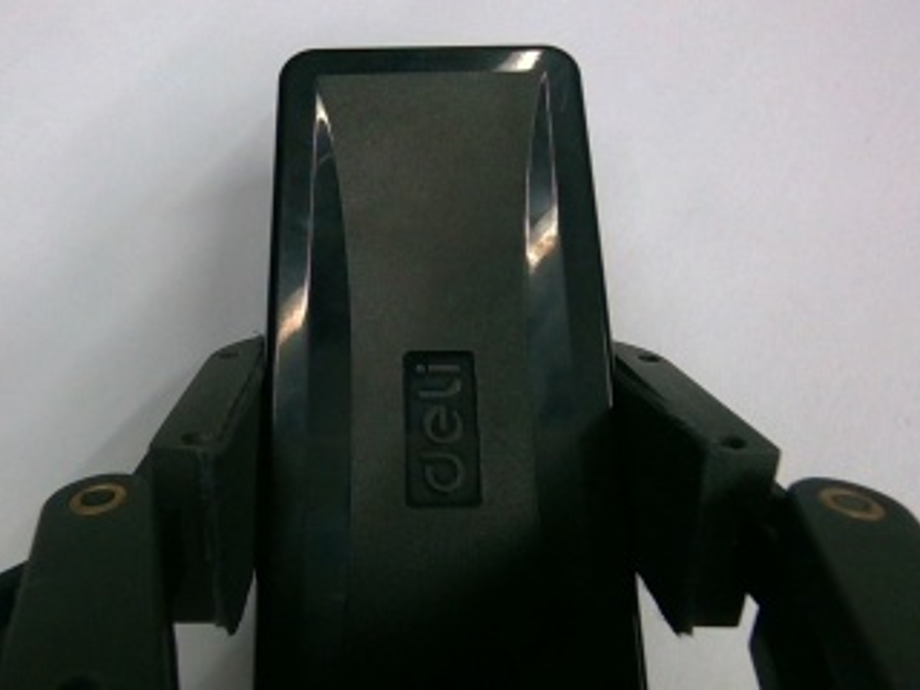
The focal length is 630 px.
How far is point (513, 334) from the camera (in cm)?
8.3
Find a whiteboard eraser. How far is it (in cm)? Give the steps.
Pixel: (444, 378)
Endpoints: (268, 369), (607, 366)
Size in the image = √((607 - 268)² + (369 - 366)²) = 339 px
Actual size ≈ 4.5 cm
Distance from the camera = focal length · actual size / size in the image = 630 · 4.5 / 339 = 8.4 cm
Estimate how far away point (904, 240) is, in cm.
13.6
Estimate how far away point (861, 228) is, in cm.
13.7
